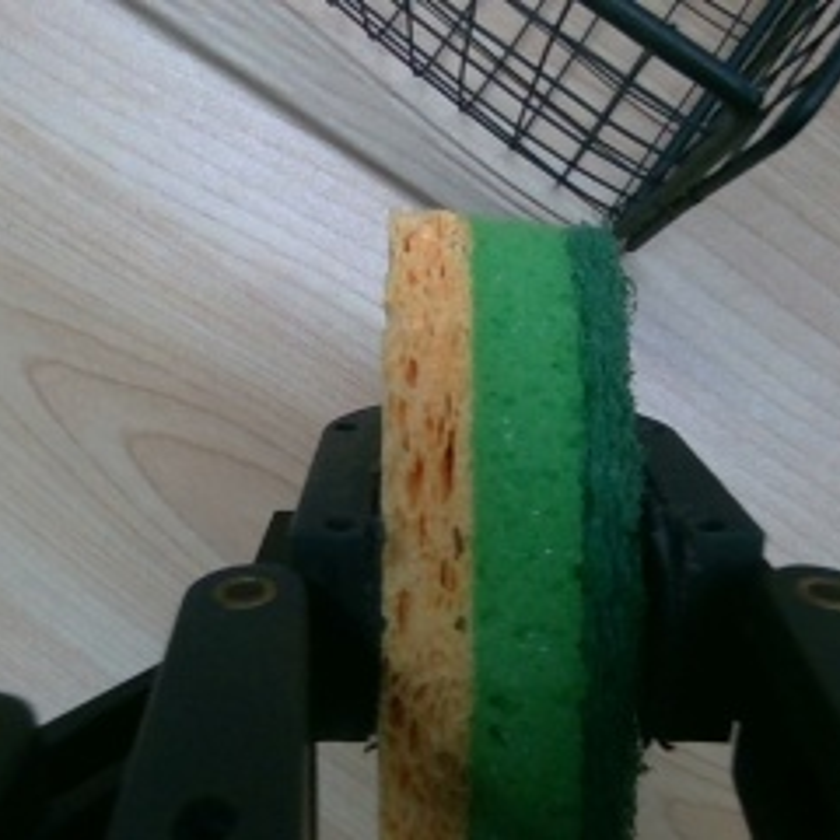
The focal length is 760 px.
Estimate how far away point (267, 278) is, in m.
0.17
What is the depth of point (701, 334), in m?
0.17
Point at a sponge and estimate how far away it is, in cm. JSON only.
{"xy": [509, 484], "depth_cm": 7.5}
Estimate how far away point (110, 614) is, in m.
0.17
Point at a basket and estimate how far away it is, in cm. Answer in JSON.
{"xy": [645, 96], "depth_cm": 17.0}
